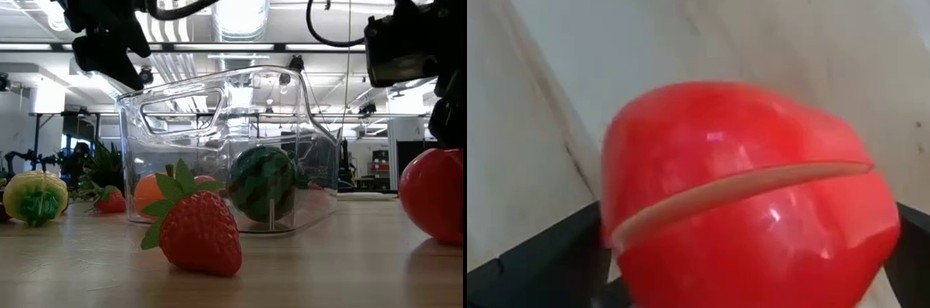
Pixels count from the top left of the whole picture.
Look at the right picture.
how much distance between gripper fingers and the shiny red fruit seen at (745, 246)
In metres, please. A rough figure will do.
0.04 metres.
